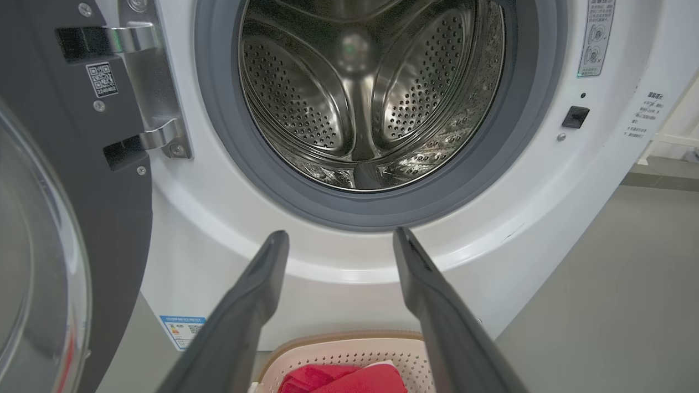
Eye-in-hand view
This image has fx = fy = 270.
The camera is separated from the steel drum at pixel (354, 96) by fifty-eight centimetres.
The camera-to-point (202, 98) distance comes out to twenty-three centimetres.
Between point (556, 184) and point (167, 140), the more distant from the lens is point (556, 184).
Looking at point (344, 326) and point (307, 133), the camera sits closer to point (344, 326).
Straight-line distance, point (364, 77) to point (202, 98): thirty-nine centimetres.
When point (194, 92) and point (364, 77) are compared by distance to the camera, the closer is point (194, 92).
